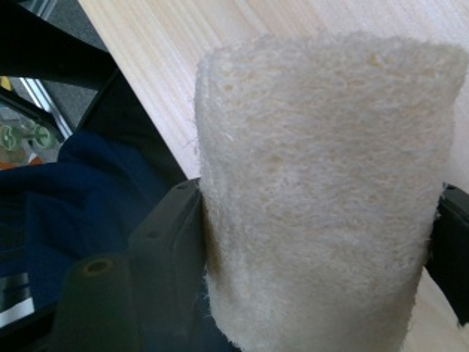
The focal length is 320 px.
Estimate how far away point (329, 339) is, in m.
0.078
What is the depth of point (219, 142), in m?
0.068
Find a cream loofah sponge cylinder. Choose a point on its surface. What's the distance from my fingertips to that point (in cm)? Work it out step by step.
Where the fingertips would meet: at (307, 197), depth ≈ 11.2 cm
Cream loofah sponge cylinder: at (323, 109), depth ≈ 6.0 cm
Forward = object depth - fingertip depth = 6.0 - 11.2 = -5.2 cm
Right of the fingertips ≈ -0.1 cm
Down from the fingertips ≈ -1.9 cm
Total distance = √(forward² + right² + down²) = √((-5.2)² + (-0.1)² + (-1.9)²) = 5.5 cm
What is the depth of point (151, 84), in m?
0.183
